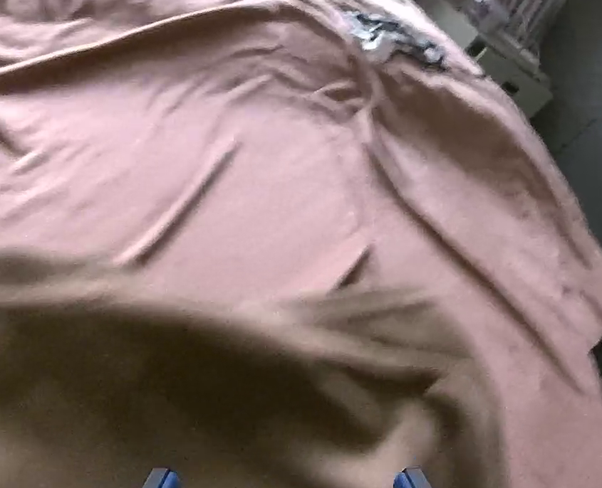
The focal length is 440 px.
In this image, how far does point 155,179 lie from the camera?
0.244m

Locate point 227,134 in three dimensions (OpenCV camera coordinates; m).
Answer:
(-0.049, -0.078, 0.296)

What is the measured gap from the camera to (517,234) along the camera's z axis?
15.79 inches

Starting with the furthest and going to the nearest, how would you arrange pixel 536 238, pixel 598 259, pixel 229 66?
pixel 598 259 > pixel 536 238 > pixel 229 66

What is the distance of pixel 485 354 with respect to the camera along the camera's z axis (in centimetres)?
27.4

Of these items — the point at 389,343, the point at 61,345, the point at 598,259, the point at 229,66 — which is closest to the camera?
the point at 61,345

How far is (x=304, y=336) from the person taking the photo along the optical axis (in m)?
0.178

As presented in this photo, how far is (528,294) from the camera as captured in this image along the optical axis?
0.345 meters

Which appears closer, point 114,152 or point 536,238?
point 114,152

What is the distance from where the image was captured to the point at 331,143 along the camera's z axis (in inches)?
13.50

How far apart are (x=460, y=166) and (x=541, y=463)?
28.7 centimetres

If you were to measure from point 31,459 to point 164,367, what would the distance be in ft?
0.195

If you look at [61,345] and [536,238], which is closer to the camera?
[61,345]

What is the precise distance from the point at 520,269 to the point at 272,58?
0.287 metres

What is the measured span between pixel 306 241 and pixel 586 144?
4.647 ft

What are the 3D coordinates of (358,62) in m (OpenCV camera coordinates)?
(0.056, -0.181, 0.402)

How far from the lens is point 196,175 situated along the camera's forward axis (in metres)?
0.259

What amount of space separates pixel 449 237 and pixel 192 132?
0.664ft

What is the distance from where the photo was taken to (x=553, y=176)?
0.511 m

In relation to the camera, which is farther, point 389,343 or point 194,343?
point 389,343

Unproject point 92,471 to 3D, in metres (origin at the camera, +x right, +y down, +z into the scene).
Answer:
(-0.072, 0.074, 0.122)

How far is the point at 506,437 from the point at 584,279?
299 millimetres

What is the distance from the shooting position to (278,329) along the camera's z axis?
0.171 meters
